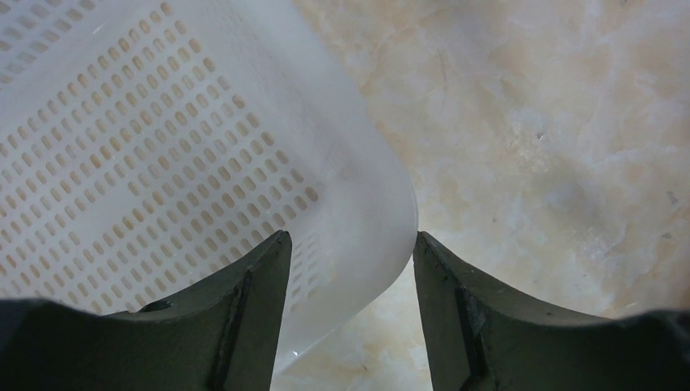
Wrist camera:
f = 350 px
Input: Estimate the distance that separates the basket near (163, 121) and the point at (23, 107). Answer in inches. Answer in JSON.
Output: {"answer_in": 4.0}
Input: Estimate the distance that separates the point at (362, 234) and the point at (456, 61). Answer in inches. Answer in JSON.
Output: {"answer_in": 5.2}
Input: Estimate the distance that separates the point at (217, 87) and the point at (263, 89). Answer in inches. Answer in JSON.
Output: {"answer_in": 1.3}
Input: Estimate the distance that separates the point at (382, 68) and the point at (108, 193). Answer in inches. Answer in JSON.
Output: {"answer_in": 8.3}
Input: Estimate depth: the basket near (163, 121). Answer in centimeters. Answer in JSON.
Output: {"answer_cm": 24.3}
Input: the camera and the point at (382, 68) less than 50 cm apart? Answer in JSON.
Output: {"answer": true}
